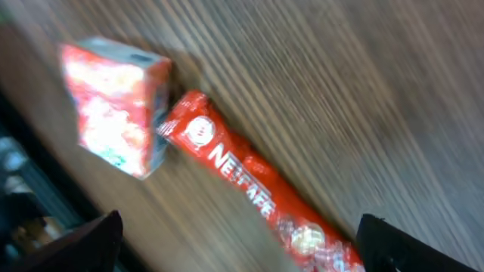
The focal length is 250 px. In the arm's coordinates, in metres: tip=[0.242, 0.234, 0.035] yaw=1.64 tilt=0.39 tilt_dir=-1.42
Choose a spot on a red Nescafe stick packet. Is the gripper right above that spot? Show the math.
Red Nescafe stick packet: pixel (249, 190)
Spot straight below the gripper: (274, 161)
Offset right in the image ≈ -0.009 m
Offset up in the image ≈ -0.014 m
Image right, in the arm's axes = (cos(yaw), sin(yaw)) = (cos(1.64), sin(1.64)) = (-0.069, 0.998)
Image up, in the arm's axes = (-sin(yaw), cos(yaw)) = (-0.998, -0.069)
Move = offset right · image right + offset up · image up = -0.009 · (-0.069, 0.998) + (-0.014) · (-0.998, -0.069) = (0.015, -0.008) m
Target = tip + move = (0.242, 0.234) + (0.015, -0.008) = (0.257, 0.226) m
Distance to move = √(0.015² + (-0.008)²) = 0.017 m
Lined up (within 0.02 m)? 0.017 < 0.02, so yes
